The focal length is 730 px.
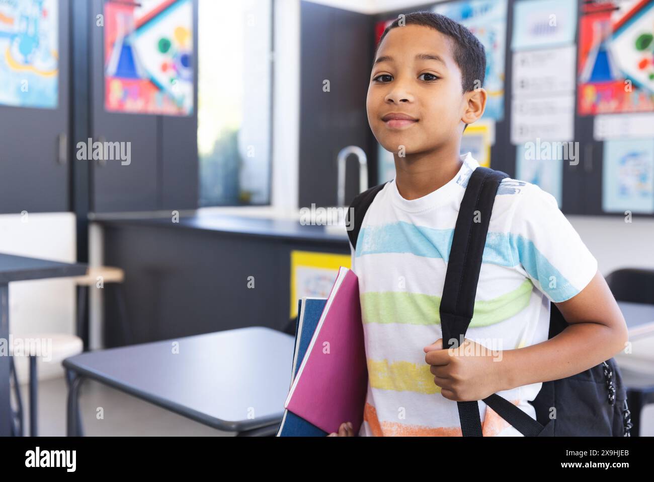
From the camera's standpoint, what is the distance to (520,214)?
81cm

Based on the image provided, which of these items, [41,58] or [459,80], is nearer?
[459,80]

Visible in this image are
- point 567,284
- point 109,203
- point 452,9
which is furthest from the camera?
point 452,9

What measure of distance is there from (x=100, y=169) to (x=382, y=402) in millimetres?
3783

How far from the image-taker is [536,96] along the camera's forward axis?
189 inches

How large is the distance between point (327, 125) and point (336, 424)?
4.90 m

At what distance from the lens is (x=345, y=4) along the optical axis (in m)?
5.74

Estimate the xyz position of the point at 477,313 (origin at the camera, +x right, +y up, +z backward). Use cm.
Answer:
(17, -8, -82)

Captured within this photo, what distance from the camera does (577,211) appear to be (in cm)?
459

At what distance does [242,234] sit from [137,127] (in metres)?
1.35

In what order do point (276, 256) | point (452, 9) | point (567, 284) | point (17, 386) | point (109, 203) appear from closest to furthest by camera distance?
point (567, 284)
point (17, 386)
point (276, 256)
point (109, 203)
point (452, 9)

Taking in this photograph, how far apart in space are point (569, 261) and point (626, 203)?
3904mm

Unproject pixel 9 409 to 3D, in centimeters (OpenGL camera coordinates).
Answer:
(-79, -42, -180)

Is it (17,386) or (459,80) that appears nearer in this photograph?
(459,80)

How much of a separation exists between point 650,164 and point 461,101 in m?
3.81

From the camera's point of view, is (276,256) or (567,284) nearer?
(567,284)

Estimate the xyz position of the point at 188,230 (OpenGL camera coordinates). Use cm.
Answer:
(-75, 5, -393)

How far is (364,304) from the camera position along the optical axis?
92 cm

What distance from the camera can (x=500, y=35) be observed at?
504 centimetres

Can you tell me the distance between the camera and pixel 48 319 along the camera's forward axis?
13.9ft

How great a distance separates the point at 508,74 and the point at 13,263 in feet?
12.7

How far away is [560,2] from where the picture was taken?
465 centimetres

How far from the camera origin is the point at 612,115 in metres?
4.41
